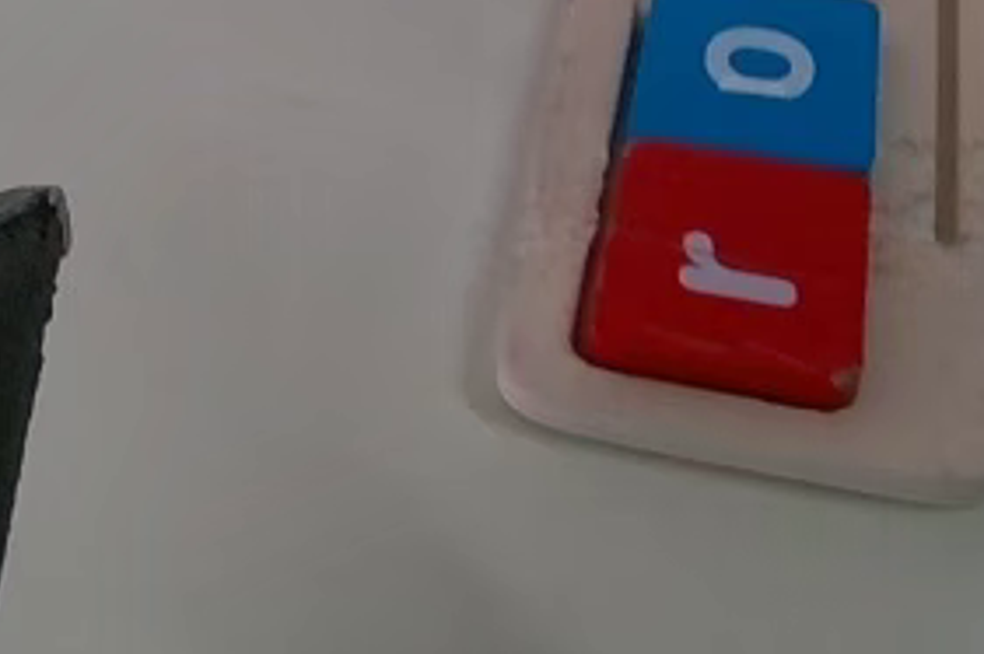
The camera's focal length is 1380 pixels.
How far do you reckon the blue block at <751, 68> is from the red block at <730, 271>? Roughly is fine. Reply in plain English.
The vector from the blue block at <751, 68> to the red block at <730, 271> has a length of 3 cm.

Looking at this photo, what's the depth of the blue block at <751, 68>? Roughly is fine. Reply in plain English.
Along the camera's viewing axis, the blue block at <751, 68> is 18 cm out.

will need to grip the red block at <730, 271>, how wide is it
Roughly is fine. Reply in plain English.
A gripper closing on the red block at <730, 271> needs an opening of about 3 cm.

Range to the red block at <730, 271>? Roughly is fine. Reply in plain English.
The estimated depth of the red block at <730, 271> from the camera is 16 cm.

